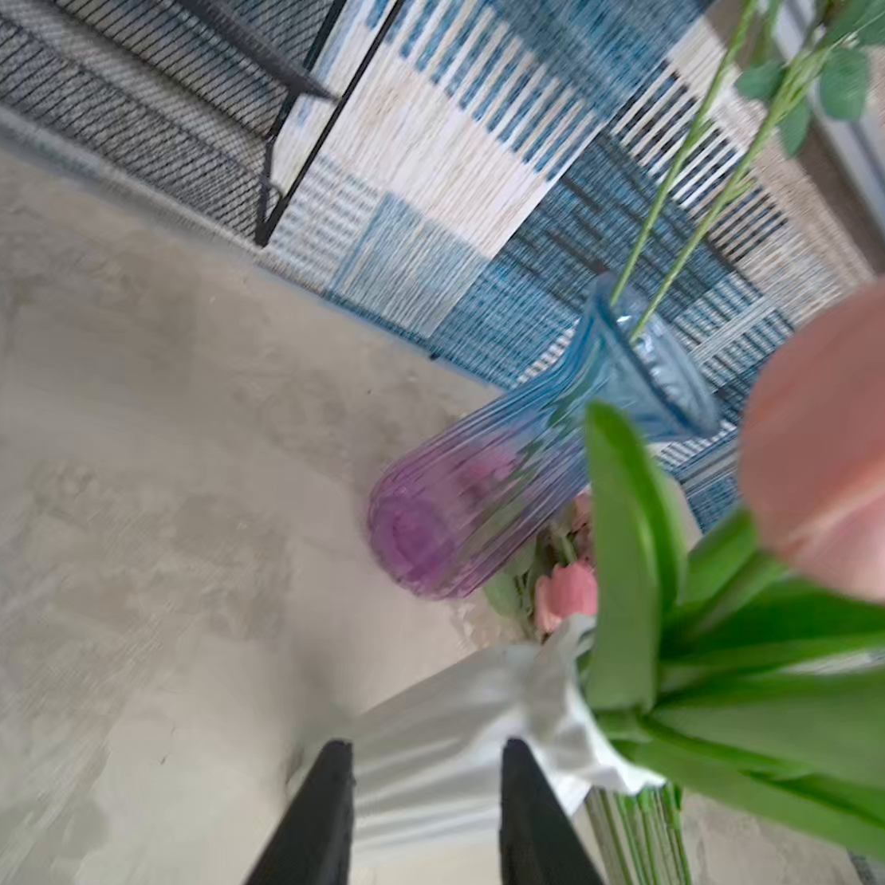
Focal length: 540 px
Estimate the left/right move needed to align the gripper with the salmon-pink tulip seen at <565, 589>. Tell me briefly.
Roughly 10.7 centimetres right.

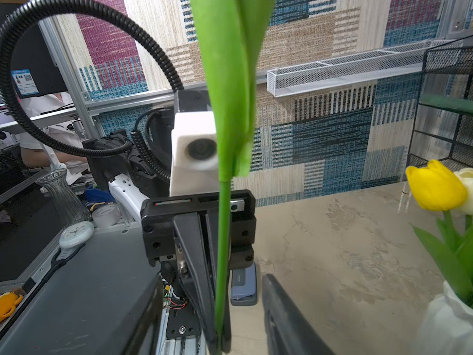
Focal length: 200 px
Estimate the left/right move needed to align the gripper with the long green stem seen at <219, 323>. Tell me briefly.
Roughly 0.3 centimetres right.

